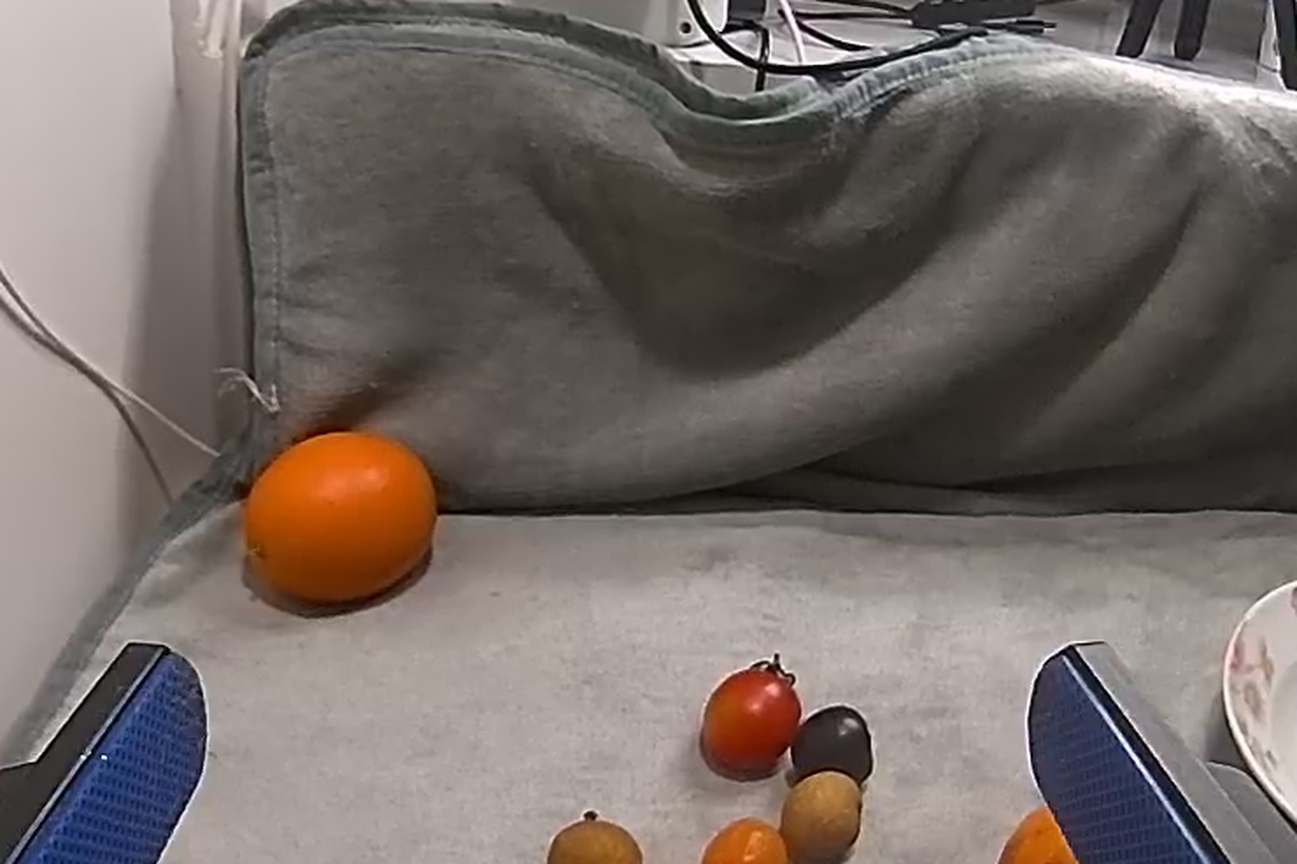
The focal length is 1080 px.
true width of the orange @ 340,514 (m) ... 0.07
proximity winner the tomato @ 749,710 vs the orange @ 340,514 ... tomato
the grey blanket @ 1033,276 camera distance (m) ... 0.42
